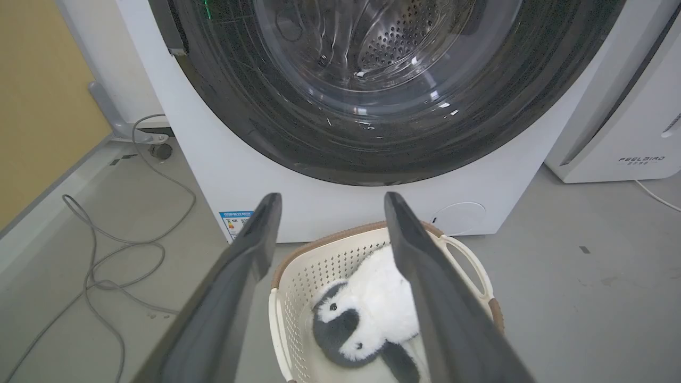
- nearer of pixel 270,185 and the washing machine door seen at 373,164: The washing machine door seen at 373,164
